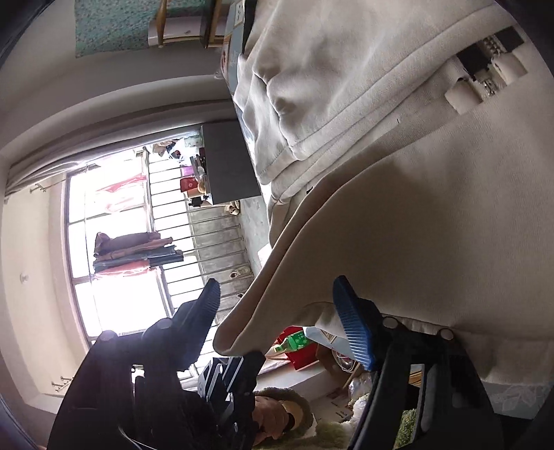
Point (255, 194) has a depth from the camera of 151 cm.
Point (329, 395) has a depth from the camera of 98 cm.
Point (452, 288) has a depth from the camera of 7 cm.
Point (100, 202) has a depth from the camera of 174 cm.
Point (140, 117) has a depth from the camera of 121 cm.
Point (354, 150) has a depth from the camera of 12 cm.
